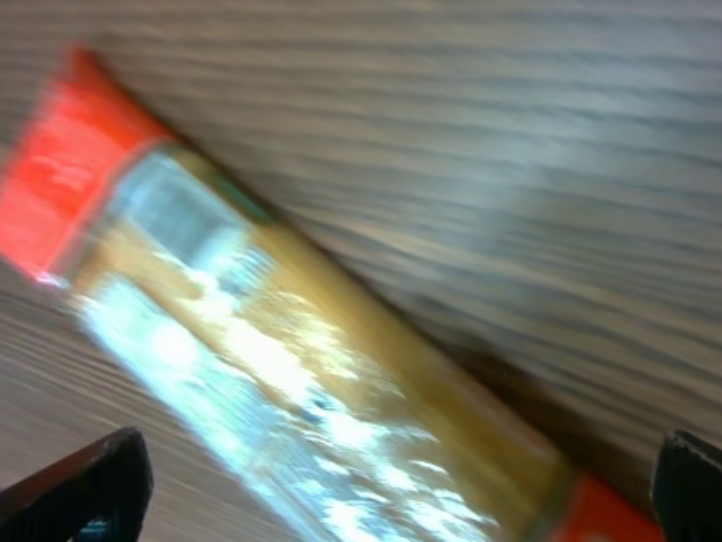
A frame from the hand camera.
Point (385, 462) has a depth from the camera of 6.4 inches.
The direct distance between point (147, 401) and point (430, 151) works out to 6.5 inches.
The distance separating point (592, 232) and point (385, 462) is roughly 3.9 inches.
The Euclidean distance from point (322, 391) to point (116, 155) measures 4.5 inches.
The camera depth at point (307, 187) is 7.9 inches.
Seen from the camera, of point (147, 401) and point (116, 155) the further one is point (147, 401).
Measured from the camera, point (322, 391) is 6.7 inches away.
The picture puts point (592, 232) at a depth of 6.6 inches.
